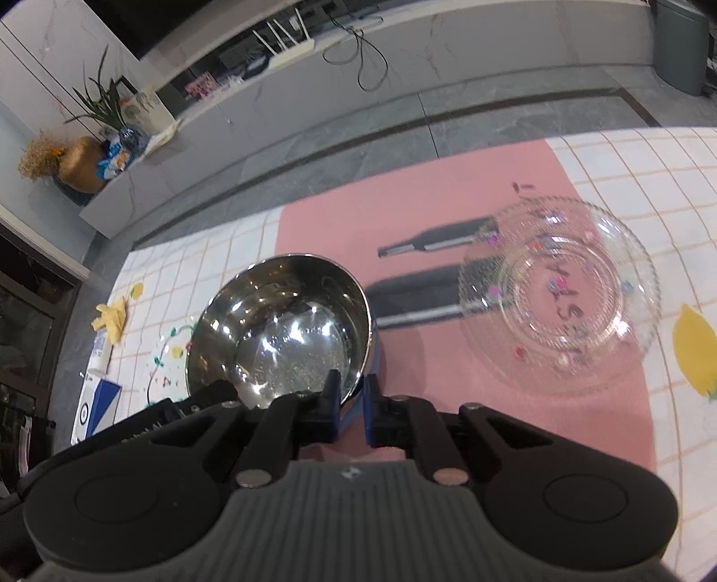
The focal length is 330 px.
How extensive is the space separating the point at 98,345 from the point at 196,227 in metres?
0.96

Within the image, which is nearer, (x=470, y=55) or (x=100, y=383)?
(x=100, y=383)

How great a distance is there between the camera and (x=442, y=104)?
3.193 ft

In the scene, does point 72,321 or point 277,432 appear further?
point 72,321

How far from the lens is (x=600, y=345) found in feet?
0.56

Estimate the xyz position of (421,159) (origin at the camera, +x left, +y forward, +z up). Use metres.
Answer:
(-0.196, 0.886, 0.410)

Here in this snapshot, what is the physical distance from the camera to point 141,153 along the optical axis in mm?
1273

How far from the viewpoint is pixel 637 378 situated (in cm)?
15.2

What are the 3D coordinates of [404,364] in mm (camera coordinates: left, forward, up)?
(-35, 226, -42)

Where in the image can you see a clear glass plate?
[560, 296]

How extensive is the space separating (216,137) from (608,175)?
1405 mm

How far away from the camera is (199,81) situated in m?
1.18

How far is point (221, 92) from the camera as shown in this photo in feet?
3.69

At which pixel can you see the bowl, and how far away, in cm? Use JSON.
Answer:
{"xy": [287, 323], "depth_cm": 20.0}

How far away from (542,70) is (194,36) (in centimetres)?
140.5

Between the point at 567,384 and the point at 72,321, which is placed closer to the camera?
the point at 567,384

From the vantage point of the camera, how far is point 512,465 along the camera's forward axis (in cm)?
5.7

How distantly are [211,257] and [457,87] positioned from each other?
3.564ft

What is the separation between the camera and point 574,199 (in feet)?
0.72
